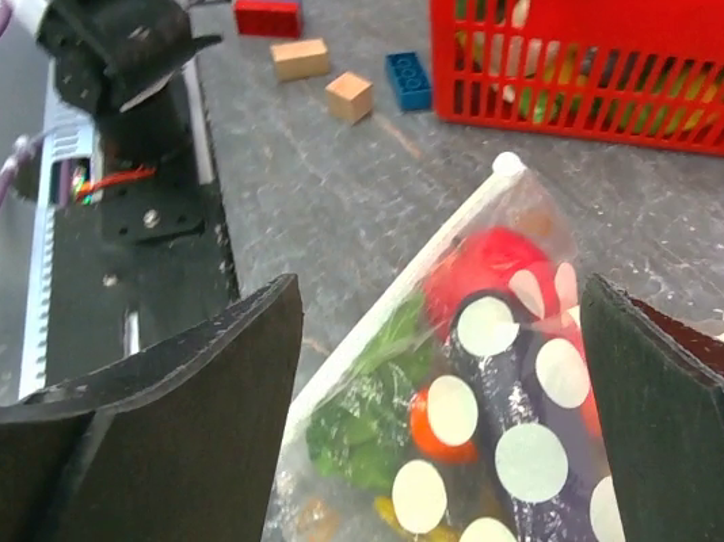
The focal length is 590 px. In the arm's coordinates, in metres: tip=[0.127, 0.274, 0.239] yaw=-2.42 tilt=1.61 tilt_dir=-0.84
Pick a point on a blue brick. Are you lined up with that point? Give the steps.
Blue brick: pixel (408, 77)
Going straight down, the gripper lands at: (419, 466)
Error right in the picture ≈ -0.020 m
Error up in the picture ≈ 0.379 m
Picture right, in the arm's axes = (cos(yaw), sin(yaw)) = (cos(-2.42), sin(-2.42)) = (-0.751, -0.661)
Picture up, in the arm's axes = (-sin(yaw), cos(yaw)) = (0.661, -0.751)
Move = error right · picture right + error up · picture up = -0.020 · (-0.751, -0.661) + 0.379 · (0.661, -0.751) = (0.266, -0.271) m
Goal = tip + move = (0.127, 0.274) + (0.266, -0.271) = (0.393, 0.003) m
Distance to move = √(0.266² + (-0.271)²) = 0.380 m
Lined up (within 0.02 m)? 0.380 ≥ 0.02, so no
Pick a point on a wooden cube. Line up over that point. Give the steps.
Wooden cube: pixel (347, 91)
Going straight down, the gripper lands at: (419, 466)
Error right in the picture ≈ -0.072 m
Error up in the picture ≈ 0.339 m
Picture right, in the arm's axes = (cos(yaw), sin(yaw)) = (cos(-2.42), sin(-2.42)) = (-0.751, -0.661)
Picture up, in the arm's axes = (-sin(yaw), cos(yaw)) = (0.661, -0.751)
Move = error right · picture right + error up · picture up = -0.072 · (-0.751, -0.661) + 0.339 · (0.661, -0.751) = (0.278, -0.207) m
Goal = tip + move = (0.127, 0.274) + (0.278, -0.207) = (0.405, 0.067) m
Distance to move = √(0.278² + (-0.207)²) = 0.347 m
Lined up before the move (within 0.02 m)? 0.347 ≥ 0.02, so no
